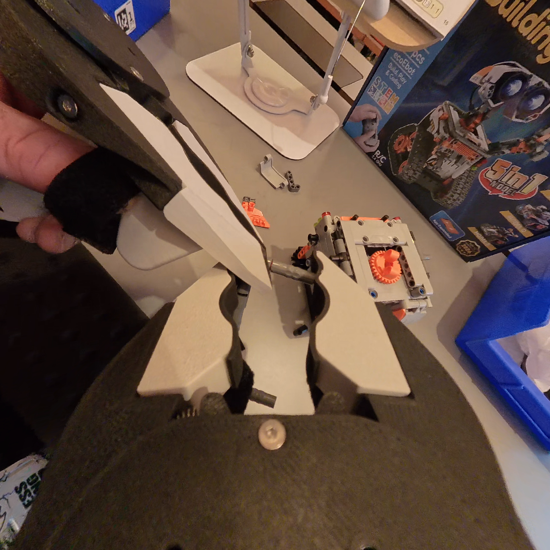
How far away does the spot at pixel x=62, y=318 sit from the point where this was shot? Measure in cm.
18.6 centimeters

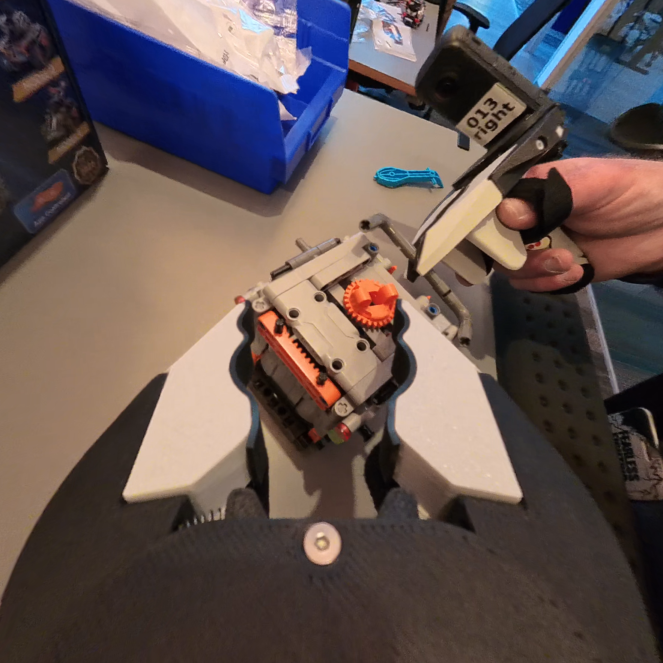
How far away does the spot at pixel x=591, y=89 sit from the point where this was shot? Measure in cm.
321.1 centimeters

